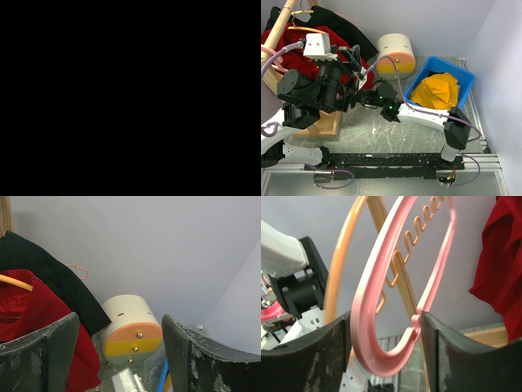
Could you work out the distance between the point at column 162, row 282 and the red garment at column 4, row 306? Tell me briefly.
roughly 0.634 m

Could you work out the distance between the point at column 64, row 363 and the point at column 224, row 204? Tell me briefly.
roughly 0.766 m

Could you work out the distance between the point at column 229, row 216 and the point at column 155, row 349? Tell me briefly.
roughly 0.594 m

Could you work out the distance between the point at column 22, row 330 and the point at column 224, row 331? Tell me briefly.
roughly 0.927 m

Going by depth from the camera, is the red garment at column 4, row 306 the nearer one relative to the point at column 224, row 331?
yes

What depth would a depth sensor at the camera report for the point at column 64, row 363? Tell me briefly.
Somewhere near 0.113 m.

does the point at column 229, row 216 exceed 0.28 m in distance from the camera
yes

